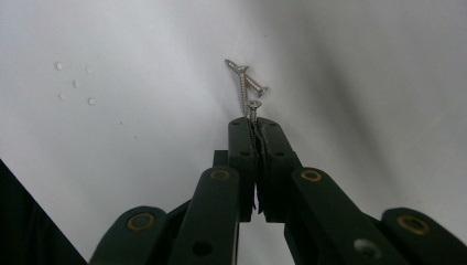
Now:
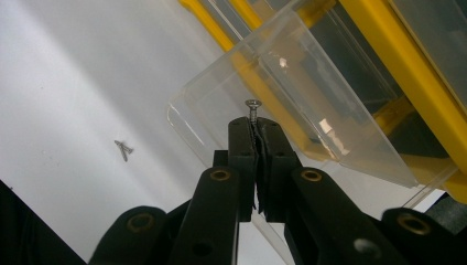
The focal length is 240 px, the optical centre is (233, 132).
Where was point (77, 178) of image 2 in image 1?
[129, 140]
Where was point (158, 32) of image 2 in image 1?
out of view
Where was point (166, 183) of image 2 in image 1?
hidden
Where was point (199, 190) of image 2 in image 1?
on the gripper
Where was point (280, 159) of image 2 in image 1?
on the gripper
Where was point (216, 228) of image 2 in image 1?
on the gripper
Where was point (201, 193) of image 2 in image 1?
on the gripper
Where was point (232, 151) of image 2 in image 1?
on the gripper
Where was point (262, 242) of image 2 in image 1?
out of view
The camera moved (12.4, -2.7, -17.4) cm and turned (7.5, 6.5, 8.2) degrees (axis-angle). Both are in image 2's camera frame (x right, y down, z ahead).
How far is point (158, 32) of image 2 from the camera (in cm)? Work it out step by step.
In image 1: out of view, so can't triangulate
Depth ≈ 29.5 cm
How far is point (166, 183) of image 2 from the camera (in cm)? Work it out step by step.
In image 1: hidden, so can't triangulate
Depth ≈ 30.1 cm
